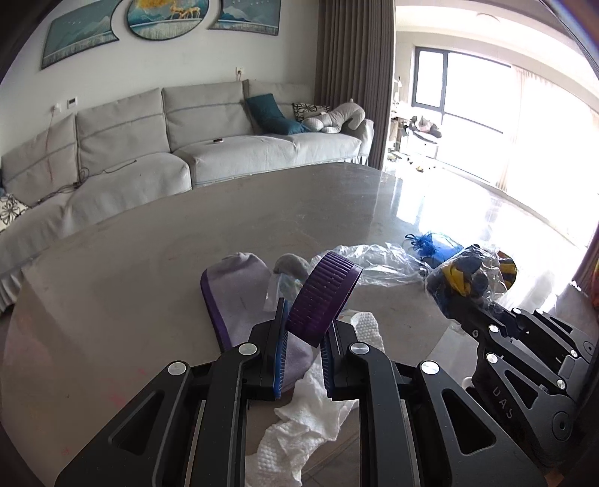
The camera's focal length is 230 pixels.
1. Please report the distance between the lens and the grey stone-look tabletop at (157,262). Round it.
35 cm.
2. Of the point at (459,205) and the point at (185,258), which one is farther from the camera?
The point at (459,205).
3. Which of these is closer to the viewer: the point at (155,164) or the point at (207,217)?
The point at (207,217).
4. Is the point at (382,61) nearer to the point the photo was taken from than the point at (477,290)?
No.
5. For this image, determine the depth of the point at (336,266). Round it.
11 cm.
